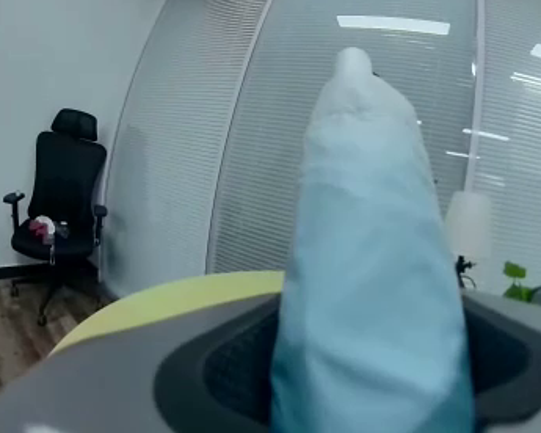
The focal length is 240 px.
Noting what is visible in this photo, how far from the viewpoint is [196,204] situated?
1.25 metres

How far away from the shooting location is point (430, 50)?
655 mm

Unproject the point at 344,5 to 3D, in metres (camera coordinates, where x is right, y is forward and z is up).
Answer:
(0.270, 0.822, 0.999)

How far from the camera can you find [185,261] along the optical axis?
4.317ft

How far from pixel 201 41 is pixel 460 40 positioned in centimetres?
141.1

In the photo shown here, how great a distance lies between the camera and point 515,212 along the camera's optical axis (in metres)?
0.56

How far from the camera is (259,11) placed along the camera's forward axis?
41.36 inches

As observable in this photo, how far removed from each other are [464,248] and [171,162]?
1.41m

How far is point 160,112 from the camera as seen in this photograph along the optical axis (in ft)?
4.60

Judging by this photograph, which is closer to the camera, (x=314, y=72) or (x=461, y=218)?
(x=461, y=218)

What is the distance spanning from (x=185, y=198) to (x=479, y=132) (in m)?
1.39

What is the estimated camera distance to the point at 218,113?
116.8 centimetres

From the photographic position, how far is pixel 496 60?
0.51m

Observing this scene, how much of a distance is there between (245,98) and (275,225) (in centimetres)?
61.9

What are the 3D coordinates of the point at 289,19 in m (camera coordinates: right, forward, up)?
(0.021, 0.966, 0.974)

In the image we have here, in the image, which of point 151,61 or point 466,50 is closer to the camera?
point 466,50
